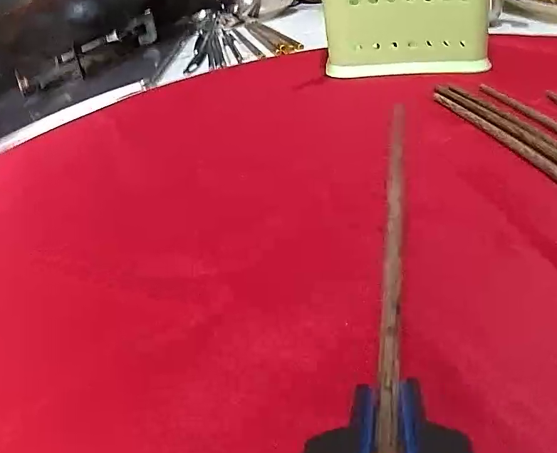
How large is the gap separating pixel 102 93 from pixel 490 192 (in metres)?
0.449

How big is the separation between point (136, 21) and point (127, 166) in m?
0.428

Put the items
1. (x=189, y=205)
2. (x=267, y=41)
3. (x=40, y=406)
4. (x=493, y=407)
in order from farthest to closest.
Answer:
(x=267, y=41) > (x=189, y=205) > (x=40, y=406) > (x=493, y=407)

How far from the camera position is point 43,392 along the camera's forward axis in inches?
6.21

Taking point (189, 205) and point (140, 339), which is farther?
point (189, 205)

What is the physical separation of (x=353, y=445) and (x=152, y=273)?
138 millimetres

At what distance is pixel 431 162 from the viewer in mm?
223

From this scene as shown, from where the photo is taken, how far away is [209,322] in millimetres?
167

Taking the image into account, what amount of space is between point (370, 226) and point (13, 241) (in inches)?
9.41

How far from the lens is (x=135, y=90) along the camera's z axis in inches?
17.80

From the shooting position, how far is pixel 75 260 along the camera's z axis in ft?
0.738

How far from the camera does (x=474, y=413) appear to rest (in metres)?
0.112

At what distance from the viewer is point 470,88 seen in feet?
0.974

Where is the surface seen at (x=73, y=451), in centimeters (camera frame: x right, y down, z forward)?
(-8.0, 7.6, 13.3)

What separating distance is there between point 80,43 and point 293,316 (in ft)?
1.884

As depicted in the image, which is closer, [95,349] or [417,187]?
[95,349]

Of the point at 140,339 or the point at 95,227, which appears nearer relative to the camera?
the point at 140,339

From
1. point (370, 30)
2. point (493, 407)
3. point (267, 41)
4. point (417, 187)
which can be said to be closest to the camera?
point (493, 407)

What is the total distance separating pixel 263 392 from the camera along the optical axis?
136 mm

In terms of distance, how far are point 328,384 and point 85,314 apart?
120 mm

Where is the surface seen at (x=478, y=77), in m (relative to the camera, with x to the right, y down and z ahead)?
(0.154, -0.127, 0.316)

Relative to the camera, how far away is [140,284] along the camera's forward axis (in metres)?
0.194

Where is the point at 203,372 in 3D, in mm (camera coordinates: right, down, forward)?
(-28, 50, 148)
